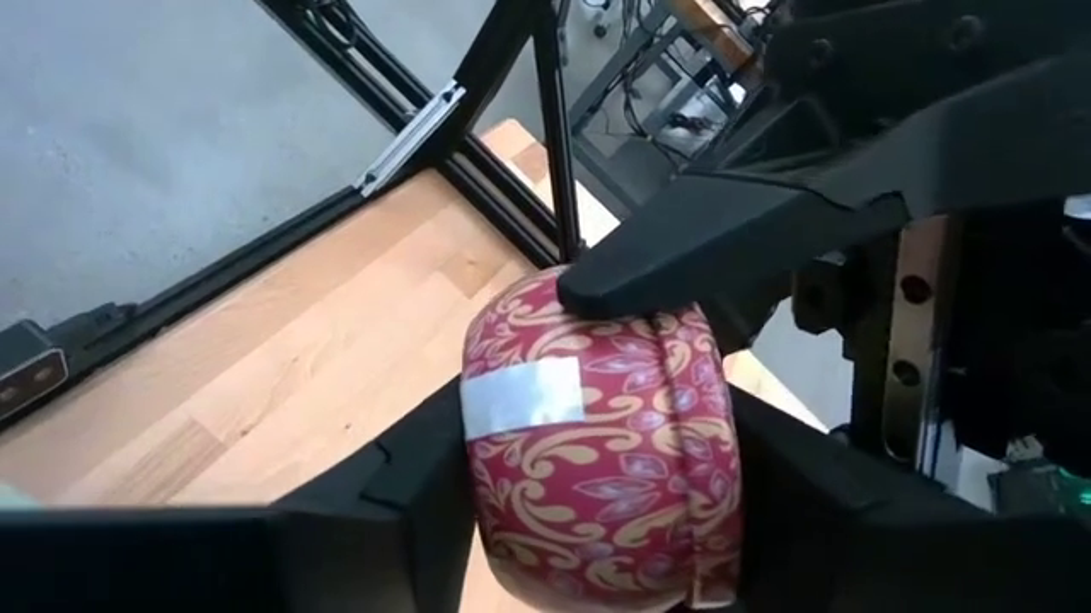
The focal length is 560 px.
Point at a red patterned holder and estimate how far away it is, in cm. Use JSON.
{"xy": [607, 486], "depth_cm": 7.3}
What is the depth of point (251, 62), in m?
1.662
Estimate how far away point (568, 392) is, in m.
0.076
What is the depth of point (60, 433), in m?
0.350
